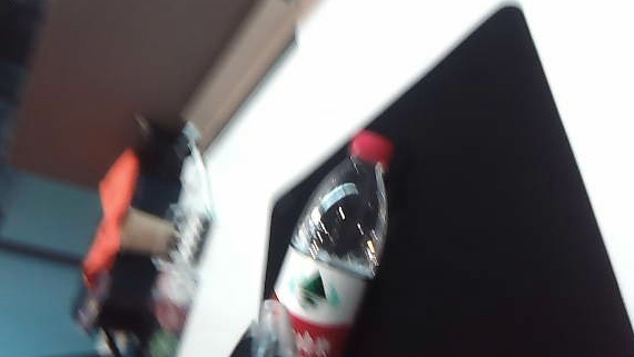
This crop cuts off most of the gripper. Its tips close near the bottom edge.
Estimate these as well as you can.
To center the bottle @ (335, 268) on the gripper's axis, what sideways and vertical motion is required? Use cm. right: 2.4, down: 17.6
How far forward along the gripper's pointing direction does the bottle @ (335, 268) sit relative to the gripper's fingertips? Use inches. 7.6
